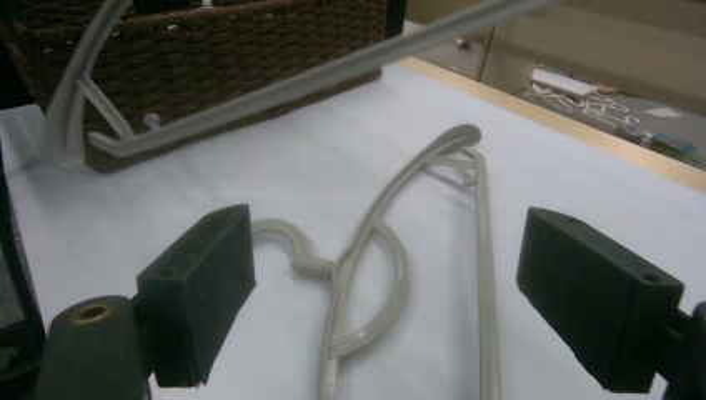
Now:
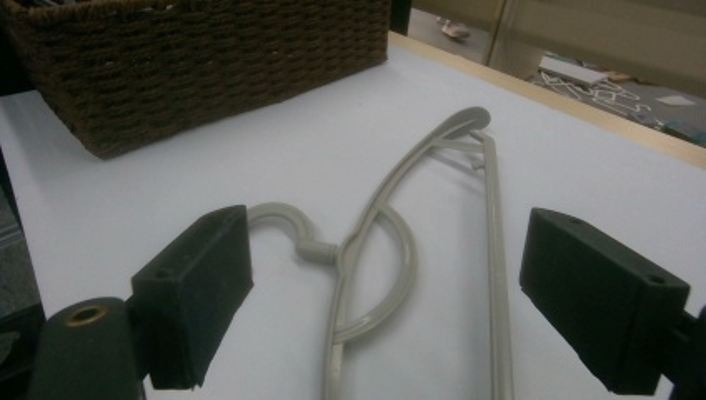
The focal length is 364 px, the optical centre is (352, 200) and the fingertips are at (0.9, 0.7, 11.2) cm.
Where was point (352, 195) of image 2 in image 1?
[347, 211]
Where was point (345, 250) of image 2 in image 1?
[340, 266]
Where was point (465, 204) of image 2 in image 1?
[456, 219]
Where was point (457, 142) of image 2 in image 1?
[448, 159]
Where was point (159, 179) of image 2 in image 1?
[157, 193]
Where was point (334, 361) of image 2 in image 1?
[329, 376]
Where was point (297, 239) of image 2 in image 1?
[293, 255]
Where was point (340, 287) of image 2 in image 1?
[335, 302]
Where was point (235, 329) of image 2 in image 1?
[233, 344]
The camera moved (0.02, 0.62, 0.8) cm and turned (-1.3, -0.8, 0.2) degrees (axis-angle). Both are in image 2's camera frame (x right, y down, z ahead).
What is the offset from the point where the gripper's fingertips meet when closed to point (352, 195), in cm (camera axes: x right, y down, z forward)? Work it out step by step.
Same point in image 1: (347, 211)
Lens distortion: small
With the camera's turn undone = (347, 211) rotated by (1.3, 0.8, -0.2) degrees = (352, 203)
Disparity in y = 203 − 195 = 8 px, too small to triangulate
Depth by eye ≈ 30.0 cm
Right of the camera = (x − centre x) × depth ÷ focal length = (352 − 352) × 30.0 ÷ 364 = 0.0 cm
Down from the camera = (y − centre y) × depth ÷ focal length = (195 − 200) × 30.0 ÷ 364 = -0.4 cm
Offset = (right, down, depth) − fingertips = (0.0, -0.4, 30.0) − (0.9, 0.7, 11.2) = (-0.9, -1.1, 18.8) cm
Would the fingertips close on that exact spot? no
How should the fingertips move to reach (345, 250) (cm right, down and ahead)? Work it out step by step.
Same point in image 1: (340, 266)
Lens distortion: small
With the camera's turn undone = (340, 266) rotated by (1.3, 0.8, -0.2) degrees = (345, 258)
Disparity in y = 258 − 250 = 8 px, too small to triangulate
Depth by eye ≈ 24.5 cm
Right of the camera = (x − centre x) × depth ÷ focal length = (345 − 352) × 24.5 ÷ 364 = -0.5 cm
Down from the camera = (y − centre y) × depth ÷ focal length = (250 − 200) × 24.5 ÷ 364 = 3.4 cm
Offset = (right, down, depth) − fingertips = (-0.5, 3.4, 24.5) − (0.9, 0.7, 11.2) = (-1.4, 2.7, 13.3) cm
Would the fingertips close on that exact spot? no
